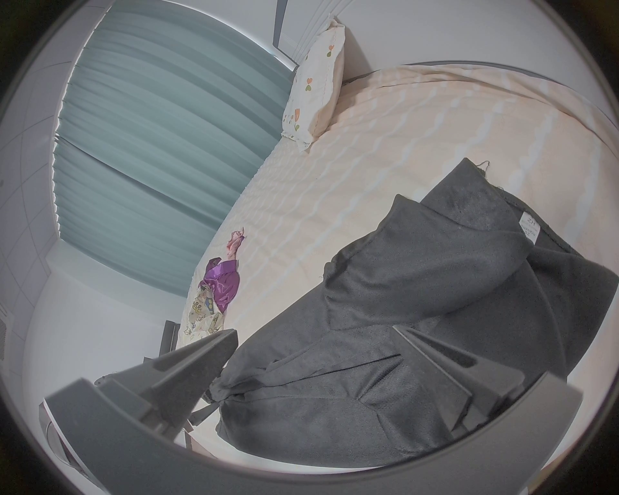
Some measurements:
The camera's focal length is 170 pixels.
Relative to the camera, the surface at <364, 129> sits at a depth of 31 centimetres.
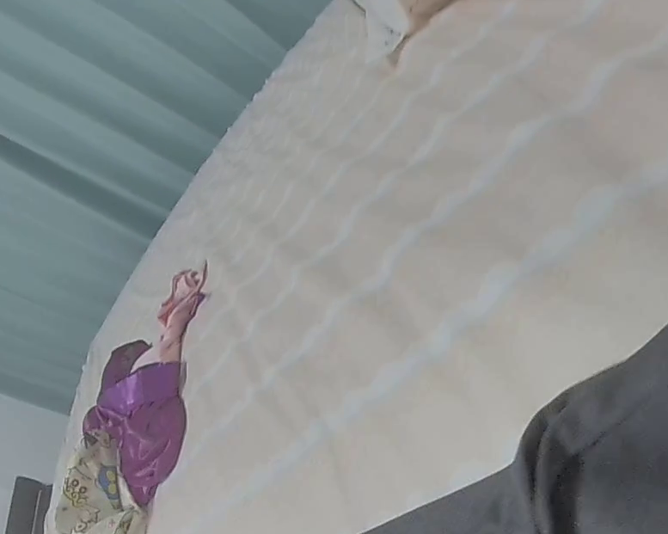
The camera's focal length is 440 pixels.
Relative to the camera, the surface at <454, 352> sits at a depth of 21 centimetres.
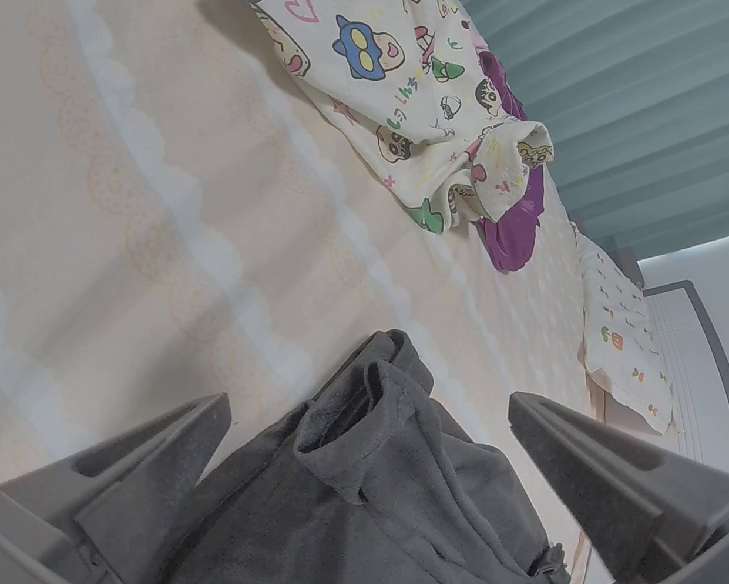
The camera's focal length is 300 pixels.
Relative to the camera, the surface at <403, 314> sits at a depth of 19 centimetres.
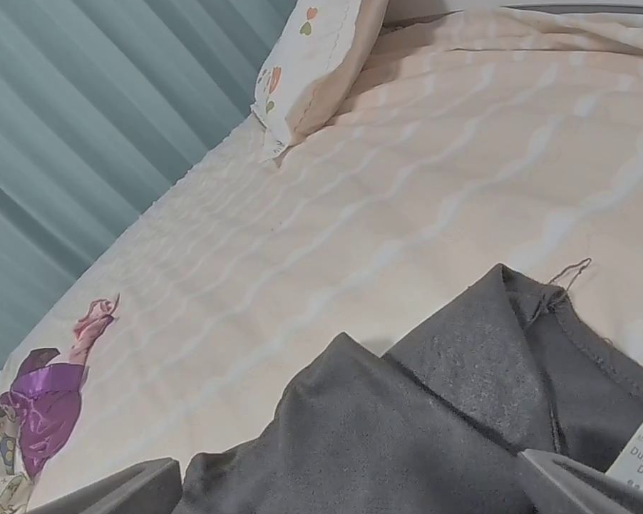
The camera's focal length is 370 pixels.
Relative to the camera, the surface at <578, 137> sits at a depth of 22 centimetres.
